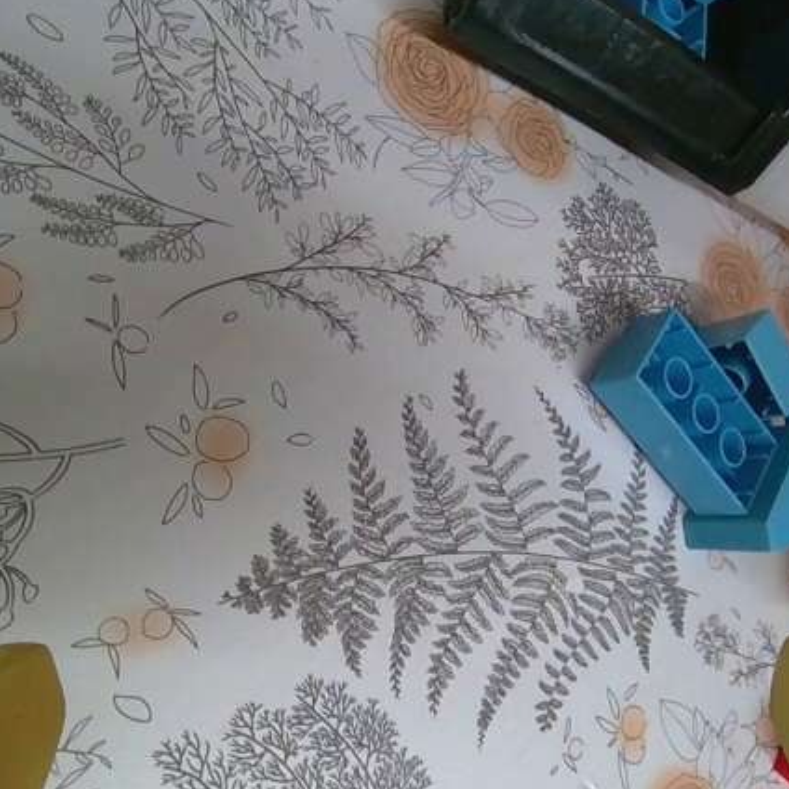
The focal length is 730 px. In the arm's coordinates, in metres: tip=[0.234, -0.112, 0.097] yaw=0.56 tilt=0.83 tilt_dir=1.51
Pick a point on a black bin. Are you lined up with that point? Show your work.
Black bin: at (622, 43)
Where the gripper would land, going straight down: (216, 619)
Gap right in the image ~ 0.094 m
Gap up in the image ~ 0.154 m
Image right, in the arm's axes = (cos(yaw), sin(yaw)) = (cos(0.56), sin(0.56)) = (0.847, 0.531)
Image up, in the arm's axes = (-sin(yaw), cos(yaw)) = (-0.531, 0.847)
Move = gap right * image right + gap up * image up = 0.094 * (0.847, 0.531) + 0.154 * (-0.531, 0.847) = (-0.002, 0.180) m
Target = tip + move = (0.234, -0.112) + (-0.002, 0.180) = (0.232, 0.068) m
Length of the move = sqrt((-0.002)**2 + 0.180**2) = 0.180 m
Lined up (within 0.02 m)? 0.180 >= 0.02, so no
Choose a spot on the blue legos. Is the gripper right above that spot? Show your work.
Blue legos: at (724, 434)
Where the gripper would land, going straight down: (216, 619)
Gap right in the image ~ 0.158 m
Gap up in the image ~ 0.051 m
Image right, in the arm's axes = (cos(yaw), sin(yaw)) = (cos(0.56), sin(0.56)) = (0.847, 0.531)
Image up, in the arm's axes = (-sin(yaw), cos(yaw)) = (-0.531, 0.847)
Move = gap right * image right + gap up * image up = 0.158 * (0.847, 0.531) + 0.051 * (-0.531, 0.847) = (0.107, 0.127) m
Target = tip + move = (0.234, -0.112) + (0.107, 0.127) = (0.341, 0.015) m
Length of the move = sqrt(0.107**2 + 0.127**2) = 0.166 m
Lined up (within 0.02 m)? 0.166 >= 0.02, so no
